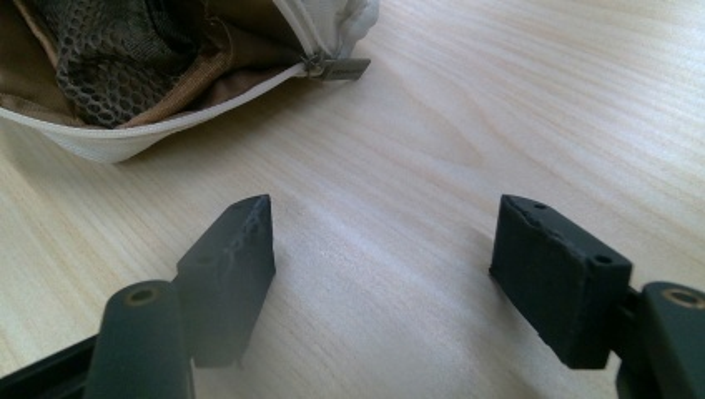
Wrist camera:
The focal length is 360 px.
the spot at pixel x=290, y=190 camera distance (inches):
4.9
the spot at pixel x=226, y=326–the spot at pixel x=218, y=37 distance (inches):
3.1
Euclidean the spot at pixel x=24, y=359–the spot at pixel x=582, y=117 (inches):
7.9
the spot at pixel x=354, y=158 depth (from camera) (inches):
5.2
